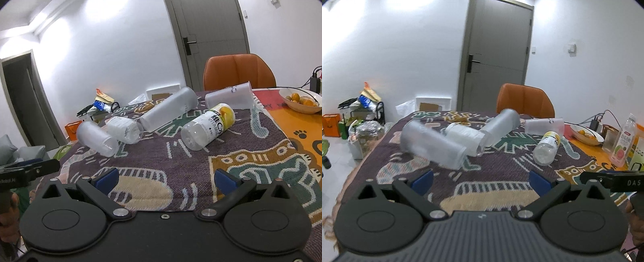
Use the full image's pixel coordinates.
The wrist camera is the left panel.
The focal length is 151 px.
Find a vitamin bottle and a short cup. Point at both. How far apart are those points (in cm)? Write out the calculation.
Vitamin bottle: at (208, 126), depth ≈ 29.4 cm
Short cup: at (229, 97), depth ≈ 41.2 cm
Offset in the image plane ≈ 14.0 cm
Depth offset = 41.2 - 29.4 = 11.8 cm
Total distance = √(offset in the image plane² + depth offset²) = √(14.0² + 11.8²) = 18.3 cm
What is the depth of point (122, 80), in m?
1.943
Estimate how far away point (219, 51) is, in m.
1.528
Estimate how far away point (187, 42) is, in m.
1.548
